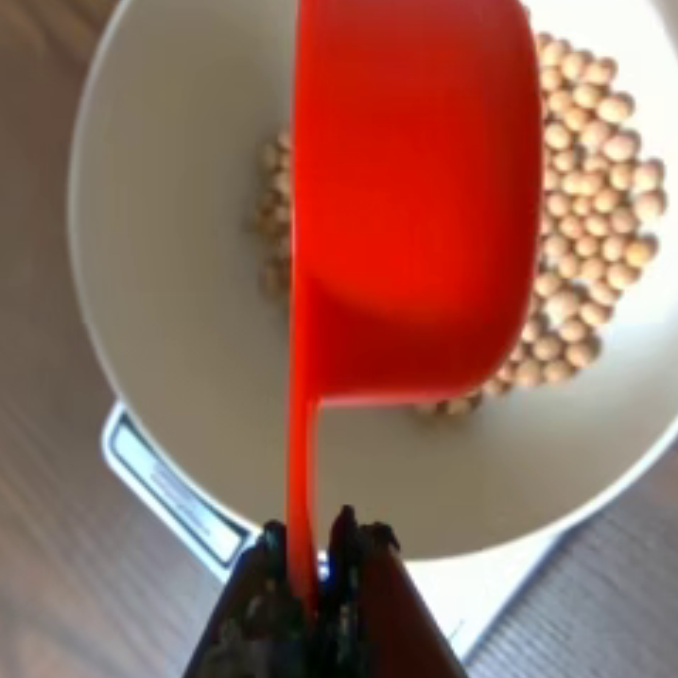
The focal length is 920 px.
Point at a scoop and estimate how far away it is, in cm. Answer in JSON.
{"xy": [418, 80], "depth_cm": 9.2}
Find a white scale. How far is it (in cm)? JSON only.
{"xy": [466, 588], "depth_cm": 27.4}
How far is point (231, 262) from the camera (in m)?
0.27
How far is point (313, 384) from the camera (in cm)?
9.1
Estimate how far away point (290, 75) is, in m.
0.27
